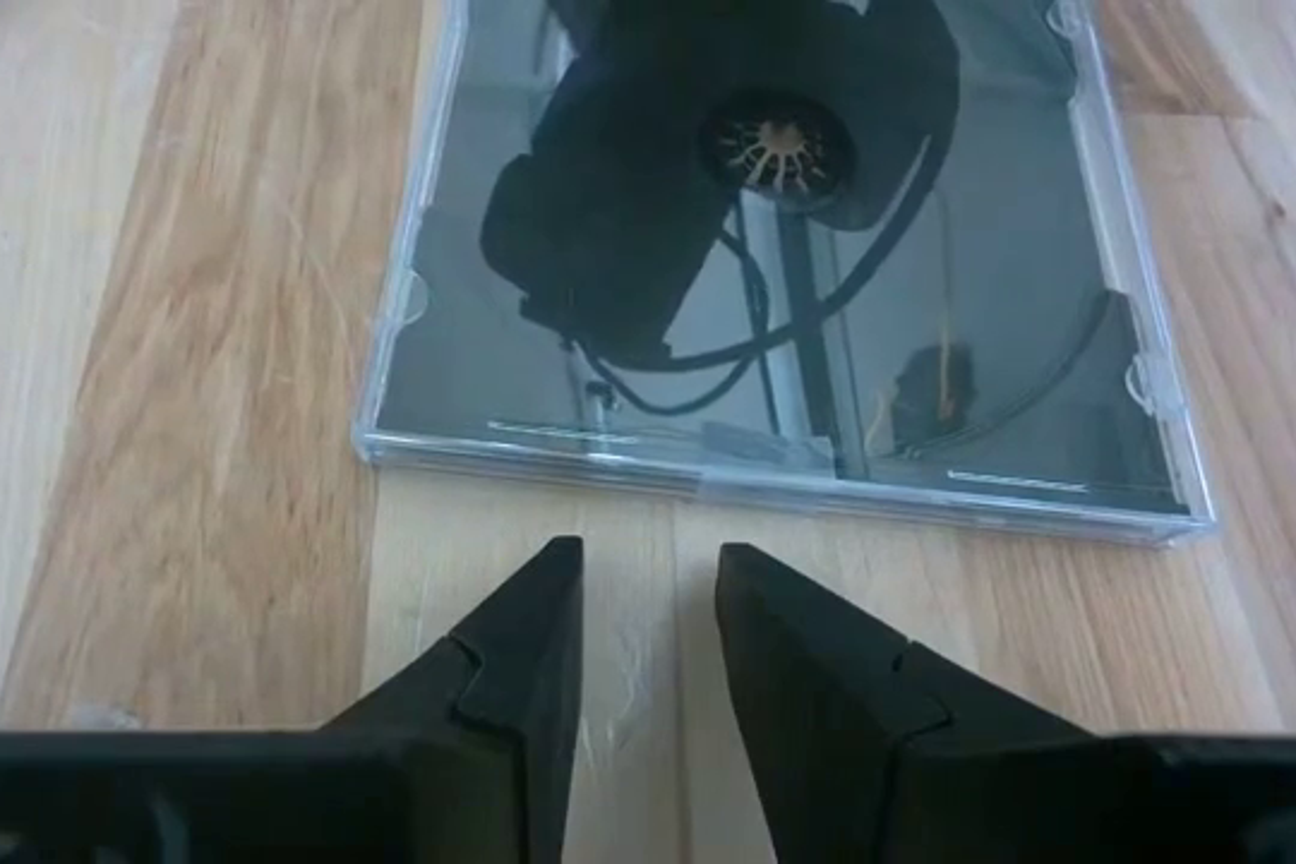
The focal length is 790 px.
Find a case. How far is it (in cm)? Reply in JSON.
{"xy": [771, 289], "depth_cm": 12.3}
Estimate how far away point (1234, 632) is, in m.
0.11
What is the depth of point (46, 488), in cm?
10.4
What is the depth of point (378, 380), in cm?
11.2
